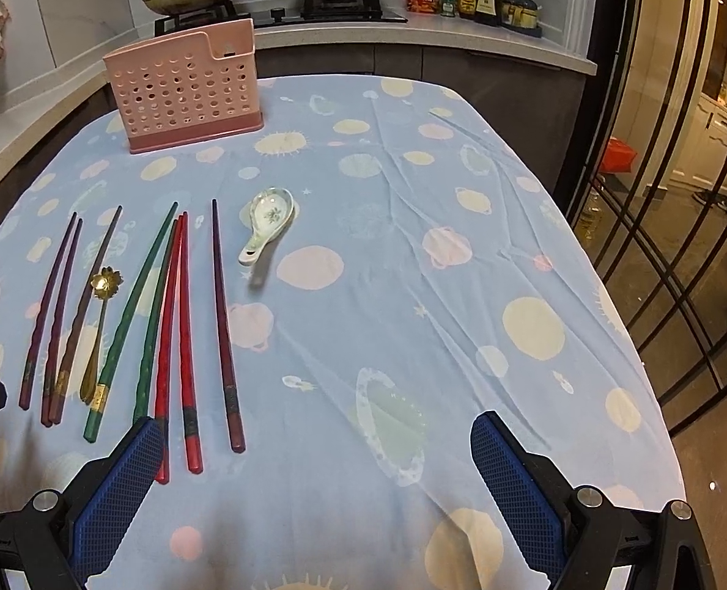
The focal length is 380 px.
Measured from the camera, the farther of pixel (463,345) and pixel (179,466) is pixel (463,345).
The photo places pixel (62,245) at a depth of 29.1 cm.
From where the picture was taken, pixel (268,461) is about 18.5 cm away.
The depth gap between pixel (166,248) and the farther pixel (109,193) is 6.2 cm.
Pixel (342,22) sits 76.3 cm from the camera.
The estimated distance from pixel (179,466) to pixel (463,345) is 18.8 cm.
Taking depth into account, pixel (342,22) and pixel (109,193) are 73.7 cm apart.
